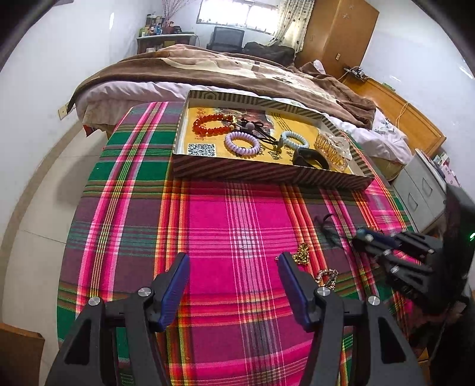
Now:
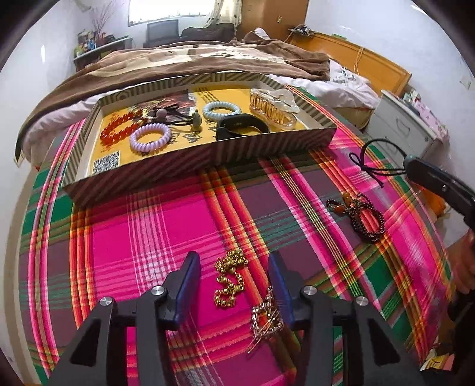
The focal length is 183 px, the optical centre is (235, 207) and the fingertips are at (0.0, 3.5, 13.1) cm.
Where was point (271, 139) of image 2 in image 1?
[332, 175]
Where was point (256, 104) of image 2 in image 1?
[320, 143]
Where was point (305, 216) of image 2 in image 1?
[344, 234]
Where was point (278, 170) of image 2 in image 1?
[330, 199]
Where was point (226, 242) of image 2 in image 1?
[296, 236]
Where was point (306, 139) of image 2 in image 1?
[352, 182]
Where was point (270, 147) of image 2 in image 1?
[329, 181]
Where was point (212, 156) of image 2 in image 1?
[293, 176]
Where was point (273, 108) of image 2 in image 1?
[334, 151]
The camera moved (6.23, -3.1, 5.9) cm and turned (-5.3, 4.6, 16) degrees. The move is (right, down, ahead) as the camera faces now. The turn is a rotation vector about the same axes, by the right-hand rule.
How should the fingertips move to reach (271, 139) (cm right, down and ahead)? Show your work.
In image 1: (332, 175)
Lens distortion: too large to triangulate
Estimated depth: about 17.3 cm
Right of the camera: about 3.6 cm
Down from the camera: about -6.9 cm
Offset = (right, down, depth) - fingertips = (3.6, -6.9, 17.3) - (0.0, 3.5, 13.1) = (3.6, -10.4, 4.2) cm
Is that point where the fingertips would close? no
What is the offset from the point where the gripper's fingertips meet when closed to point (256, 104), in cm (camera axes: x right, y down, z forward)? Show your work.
In image 1: (320, 143)
Lens distortion: too large to triangulate
Estimated depth: about 23.9 cm
Right of the camera: about 3.0 cm
Down from the camera: about -15.3 cm
Offset = (right, down, depth) - fingertips = (3.0, -15.3, 23.9) - (0.0, 3.5, 13.1) = (3.0, -18.8, 10.8) cm
Is that point where the fingertips would close? no
